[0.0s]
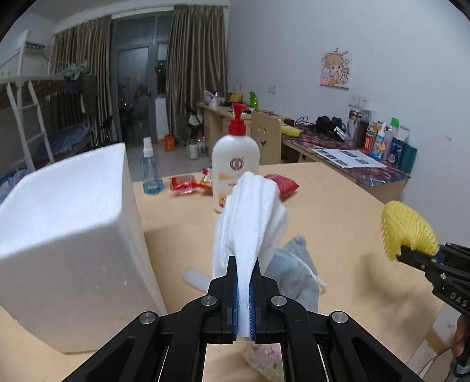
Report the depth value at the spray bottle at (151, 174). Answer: 41.3 cm
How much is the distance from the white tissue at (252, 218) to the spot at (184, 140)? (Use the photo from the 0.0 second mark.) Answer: 324.4 cm
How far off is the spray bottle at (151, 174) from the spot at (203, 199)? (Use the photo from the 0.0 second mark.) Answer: 13.3 cm
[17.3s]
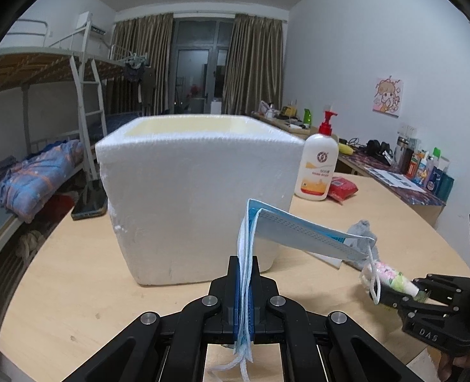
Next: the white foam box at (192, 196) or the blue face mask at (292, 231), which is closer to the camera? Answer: the blue face mask
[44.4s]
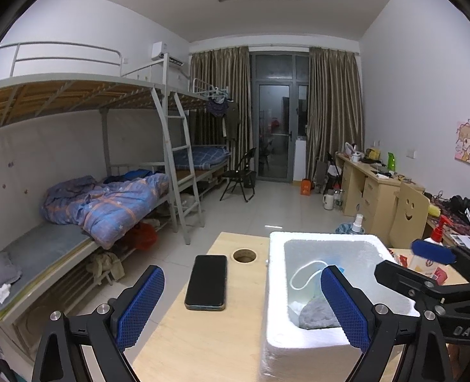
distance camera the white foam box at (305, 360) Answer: 11.2 cm
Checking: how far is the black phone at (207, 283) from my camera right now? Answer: 37.3 cm
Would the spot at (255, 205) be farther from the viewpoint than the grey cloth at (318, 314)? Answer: yes
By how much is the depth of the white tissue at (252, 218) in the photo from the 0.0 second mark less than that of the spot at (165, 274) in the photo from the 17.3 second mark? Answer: 6.7 cm
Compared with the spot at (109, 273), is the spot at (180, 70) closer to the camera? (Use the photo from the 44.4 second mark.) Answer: no
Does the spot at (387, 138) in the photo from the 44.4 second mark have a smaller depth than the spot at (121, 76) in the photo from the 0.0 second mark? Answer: yes
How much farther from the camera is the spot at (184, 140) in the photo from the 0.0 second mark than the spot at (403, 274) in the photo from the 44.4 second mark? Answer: 304.0 cm
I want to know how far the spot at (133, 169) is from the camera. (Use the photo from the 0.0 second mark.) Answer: 243.4 cm
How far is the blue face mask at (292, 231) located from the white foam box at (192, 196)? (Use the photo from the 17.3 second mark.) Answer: 8.1 cm
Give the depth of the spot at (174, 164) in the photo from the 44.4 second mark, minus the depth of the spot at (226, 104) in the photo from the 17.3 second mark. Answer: -172.1 cm
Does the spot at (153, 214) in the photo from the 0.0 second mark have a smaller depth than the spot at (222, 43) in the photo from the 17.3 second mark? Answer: yes
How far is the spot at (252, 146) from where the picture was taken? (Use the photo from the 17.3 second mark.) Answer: 14.9 cm
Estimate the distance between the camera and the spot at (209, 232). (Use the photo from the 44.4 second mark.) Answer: 205.0 cm
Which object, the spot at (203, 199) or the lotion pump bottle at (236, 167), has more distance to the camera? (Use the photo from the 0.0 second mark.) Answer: the spot at (203, 199)
